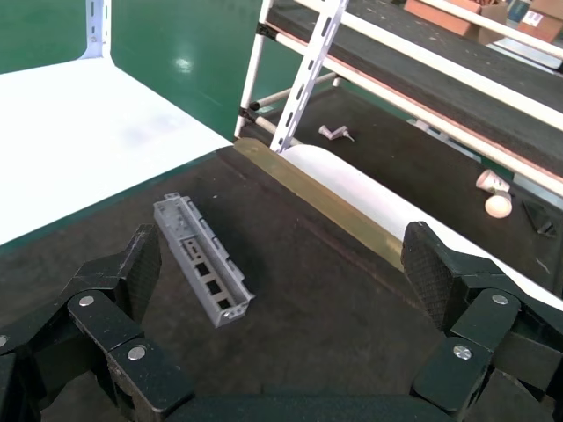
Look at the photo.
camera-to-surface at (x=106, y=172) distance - 54.5 cm.
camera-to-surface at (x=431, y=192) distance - 137.2 cm.
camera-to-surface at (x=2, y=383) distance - 7.5 cm.
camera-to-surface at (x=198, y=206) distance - 38.4 cm.
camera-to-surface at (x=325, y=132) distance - 145.2 cm.
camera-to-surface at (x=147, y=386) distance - 7.4 cm.
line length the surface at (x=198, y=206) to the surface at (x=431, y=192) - 116.1 cm.
